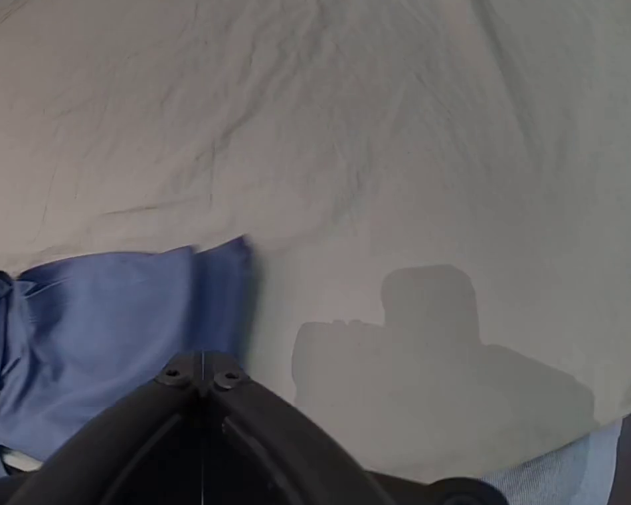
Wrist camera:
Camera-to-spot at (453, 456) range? 18.7 centimeters.
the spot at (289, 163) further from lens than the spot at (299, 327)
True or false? True.
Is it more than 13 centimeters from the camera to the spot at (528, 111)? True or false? True.
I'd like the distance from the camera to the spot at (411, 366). 20.9 centimeters.
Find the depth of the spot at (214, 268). 23.2 centimeters.
